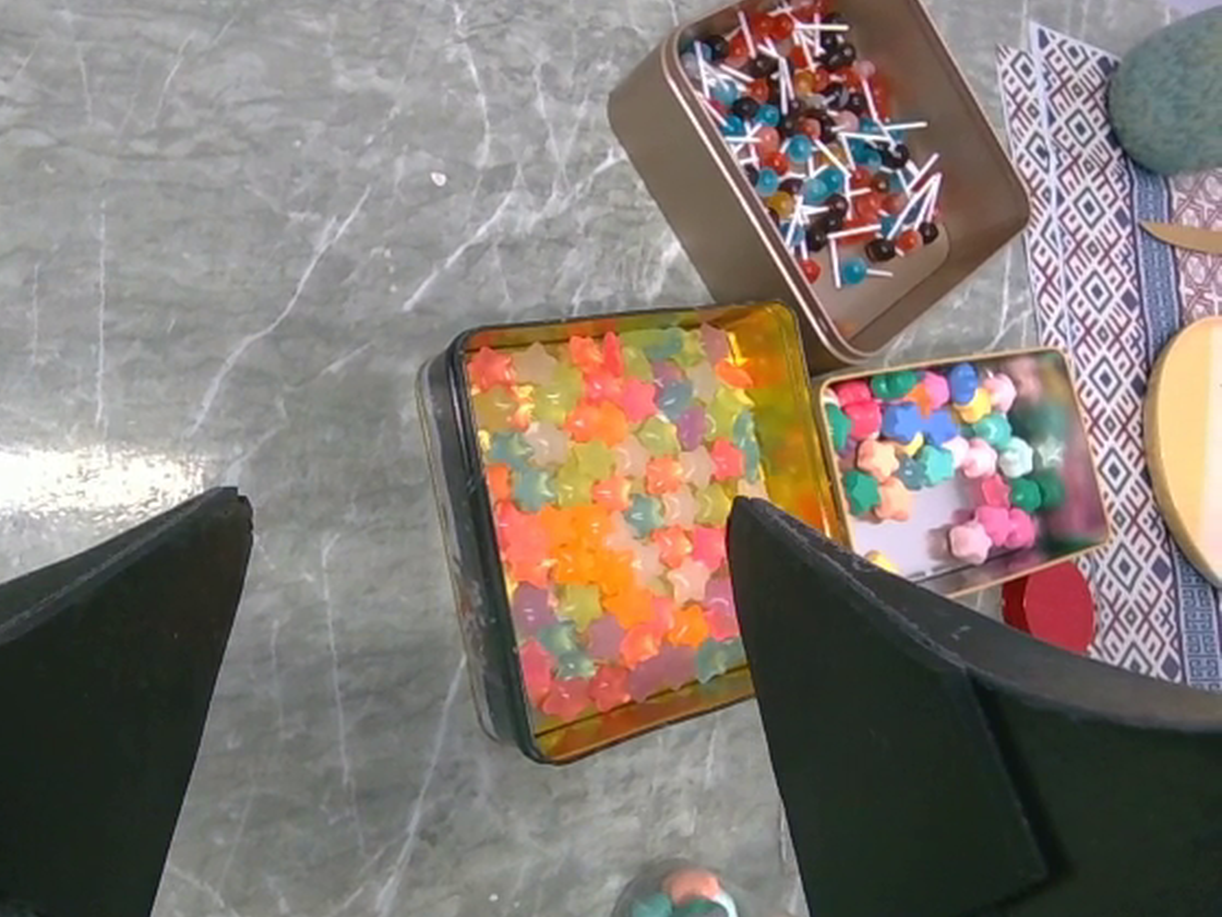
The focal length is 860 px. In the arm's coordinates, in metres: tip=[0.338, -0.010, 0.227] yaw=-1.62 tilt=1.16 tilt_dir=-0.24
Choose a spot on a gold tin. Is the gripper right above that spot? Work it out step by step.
Gold tin: at (681, 156)
Spot straight below the gripper: (294, 571)
Gap right in the image: about 0.162 m
Gap up in the image: about 0.201 m
Image right, in the arm's axes = (cos(yaw), sin(yaw)) = (cos(-1.62), sin(-1.62)) = (-0.049, -0.999)
Image up, in the arm's axes = (-sin(yaw), cos(yaw)) = (0.999, -0.049)
Move = gap right * image right + gap up * image up = 0.162 * (-0.049, -0.999) + 0.201 * (0.999, -0.049) = (0.193, -0.172) m
New position = tip + move = (0.338, -0.010) + (0.193, -0.172) = (0.531, -0.182) m
Distance to move = sqrt(0.193^2 + (-0.172)^2) = 0.259 m
Lined up (within 0.02 m)? 0.259 >= 0.02, so no
